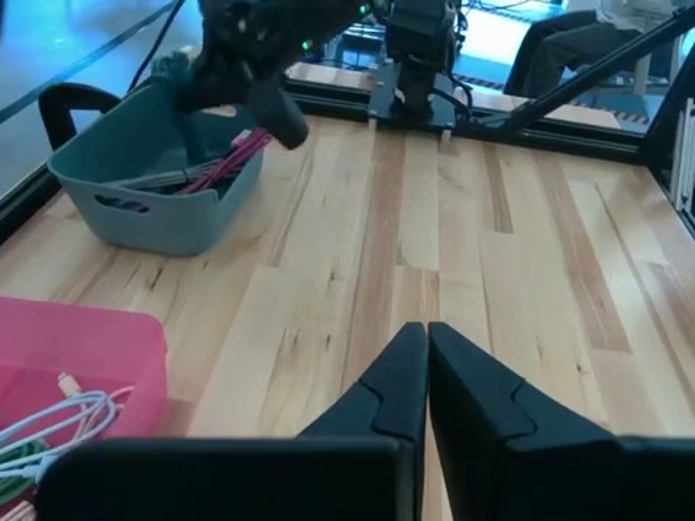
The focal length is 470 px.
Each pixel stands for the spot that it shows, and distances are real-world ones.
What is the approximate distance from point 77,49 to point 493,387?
11.812 feet

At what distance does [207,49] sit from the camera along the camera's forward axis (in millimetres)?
385

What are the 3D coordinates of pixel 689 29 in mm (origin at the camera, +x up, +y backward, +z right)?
(282, -536, 417)

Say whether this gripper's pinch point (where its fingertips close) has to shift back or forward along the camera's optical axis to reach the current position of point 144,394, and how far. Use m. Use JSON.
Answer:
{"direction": "forward", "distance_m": 0.191}

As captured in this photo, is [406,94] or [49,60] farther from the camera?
[49,60]

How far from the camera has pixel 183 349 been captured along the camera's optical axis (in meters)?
0.375

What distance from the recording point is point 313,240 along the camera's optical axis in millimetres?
482

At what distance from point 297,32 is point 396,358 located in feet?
1.124

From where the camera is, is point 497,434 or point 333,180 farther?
point 333,180

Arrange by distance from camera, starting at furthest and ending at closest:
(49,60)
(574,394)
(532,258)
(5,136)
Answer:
(49,60) > (5,136) > (532,258) > (574,394)

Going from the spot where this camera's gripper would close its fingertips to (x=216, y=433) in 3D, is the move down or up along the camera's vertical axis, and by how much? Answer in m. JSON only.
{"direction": "down", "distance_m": 0.098}

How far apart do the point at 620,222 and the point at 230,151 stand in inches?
18.17

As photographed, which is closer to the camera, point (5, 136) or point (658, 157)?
point (658, 157)

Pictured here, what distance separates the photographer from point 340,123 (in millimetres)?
679

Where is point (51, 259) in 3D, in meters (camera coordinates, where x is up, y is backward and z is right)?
(0.001, -0.439, -0.263)

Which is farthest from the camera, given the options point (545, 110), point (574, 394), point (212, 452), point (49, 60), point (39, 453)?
point (49, 60)

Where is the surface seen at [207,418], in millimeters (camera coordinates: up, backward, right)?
(-110, -333, -96)

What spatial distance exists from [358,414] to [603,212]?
23.45 inches

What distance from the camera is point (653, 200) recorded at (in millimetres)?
591

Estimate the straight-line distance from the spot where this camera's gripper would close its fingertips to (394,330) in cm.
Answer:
29.8

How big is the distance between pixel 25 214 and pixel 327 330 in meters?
0.319

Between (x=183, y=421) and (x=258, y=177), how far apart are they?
30.7cm

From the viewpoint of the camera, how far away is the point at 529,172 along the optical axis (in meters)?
0.617

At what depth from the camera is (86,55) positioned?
293.5cm

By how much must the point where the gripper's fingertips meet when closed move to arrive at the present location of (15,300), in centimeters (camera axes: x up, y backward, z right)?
(-0.5, -20.5, -23.0)

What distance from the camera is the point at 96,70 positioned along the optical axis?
2.810 meters

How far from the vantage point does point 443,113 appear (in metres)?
0.662
